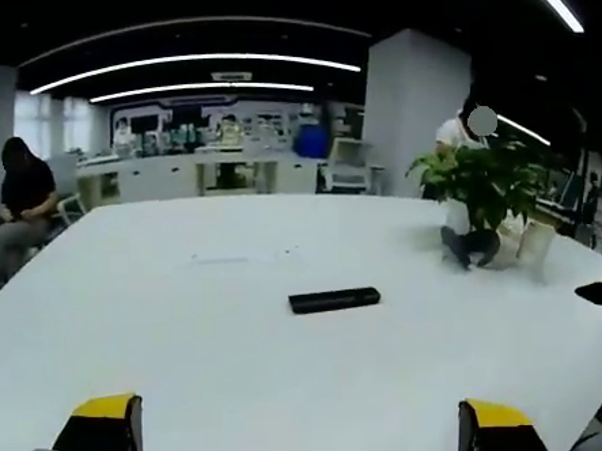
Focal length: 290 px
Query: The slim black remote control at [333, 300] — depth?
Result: Roughly 42.4 cm
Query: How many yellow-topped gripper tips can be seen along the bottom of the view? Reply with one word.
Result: Two
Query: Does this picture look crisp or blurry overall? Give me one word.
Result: Blurry
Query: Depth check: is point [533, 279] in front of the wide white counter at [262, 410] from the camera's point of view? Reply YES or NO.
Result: NO
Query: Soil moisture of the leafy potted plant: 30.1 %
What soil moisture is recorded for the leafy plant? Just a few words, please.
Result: 30.1 % soil moisture
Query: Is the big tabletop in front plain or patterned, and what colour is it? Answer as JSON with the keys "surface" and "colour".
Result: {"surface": "plain", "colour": "white"}
